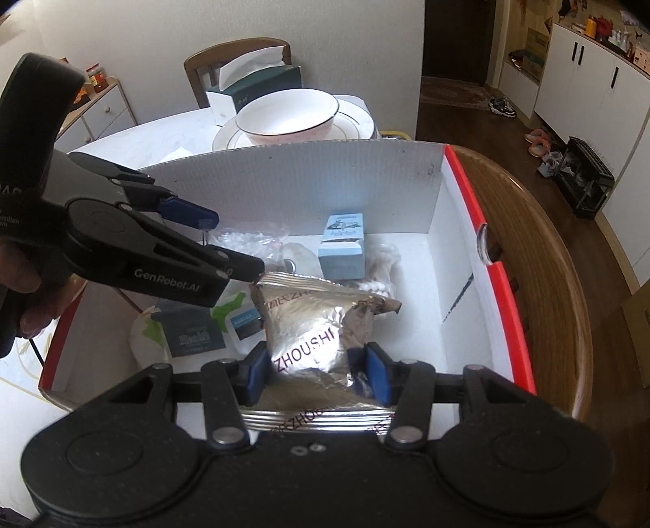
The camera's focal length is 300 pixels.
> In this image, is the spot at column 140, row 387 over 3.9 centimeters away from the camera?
yes
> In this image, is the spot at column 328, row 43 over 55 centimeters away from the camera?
yes
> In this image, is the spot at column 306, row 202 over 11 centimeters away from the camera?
yes
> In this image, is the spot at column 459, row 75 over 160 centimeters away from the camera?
yes
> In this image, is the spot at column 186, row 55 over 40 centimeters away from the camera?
yes
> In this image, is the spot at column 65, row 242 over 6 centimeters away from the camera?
yes
